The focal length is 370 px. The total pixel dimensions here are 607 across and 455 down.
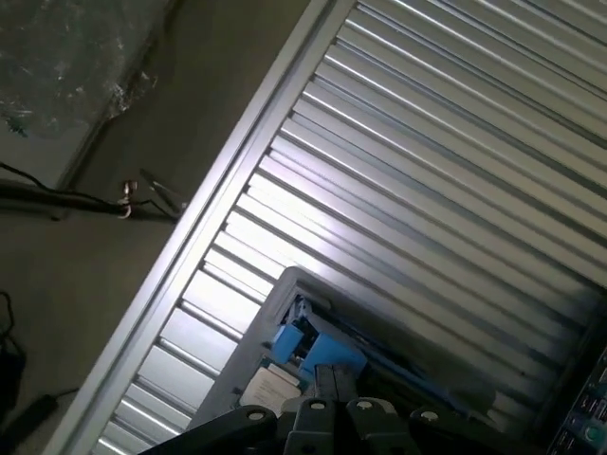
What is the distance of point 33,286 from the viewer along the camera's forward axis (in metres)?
1.177

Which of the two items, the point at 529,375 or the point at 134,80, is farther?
the point at 134,80

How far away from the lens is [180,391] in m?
0.331

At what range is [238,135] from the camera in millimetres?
342

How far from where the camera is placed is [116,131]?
3.831ft

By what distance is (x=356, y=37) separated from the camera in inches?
13.63

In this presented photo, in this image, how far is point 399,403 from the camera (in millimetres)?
172

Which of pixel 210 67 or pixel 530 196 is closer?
pixel 530 196

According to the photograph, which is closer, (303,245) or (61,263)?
(303,245)

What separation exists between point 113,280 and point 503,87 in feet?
3.841

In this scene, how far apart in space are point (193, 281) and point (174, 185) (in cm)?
88.6

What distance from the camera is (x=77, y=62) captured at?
100.9 cm

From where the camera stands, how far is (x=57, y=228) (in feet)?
3.883

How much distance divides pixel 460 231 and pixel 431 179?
2.11 inches

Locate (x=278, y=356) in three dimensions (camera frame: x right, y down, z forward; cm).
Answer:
(-1.1, 5.7, 17.0)

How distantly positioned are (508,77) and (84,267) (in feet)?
4.063

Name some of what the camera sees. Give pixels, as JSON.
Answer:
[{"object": "disk", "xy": [321, 356]}]

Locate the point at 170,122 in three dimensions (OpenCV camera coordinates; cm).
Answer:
(-41.4, -34.2, 116.2)
